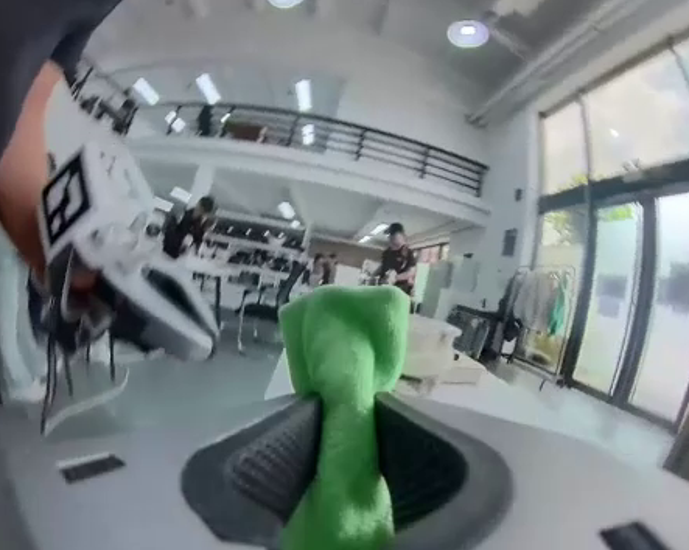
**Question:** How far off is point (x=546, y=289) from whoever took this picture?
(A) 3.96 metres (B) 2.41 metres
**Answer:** B

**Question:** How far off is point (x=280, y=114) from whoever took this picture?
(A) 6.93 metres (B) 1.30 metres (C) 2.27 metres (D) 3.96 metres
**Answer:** D

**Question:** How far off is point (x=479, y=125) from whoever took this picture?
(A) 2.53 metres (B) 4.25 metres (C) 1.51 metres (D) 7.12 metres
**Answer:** B

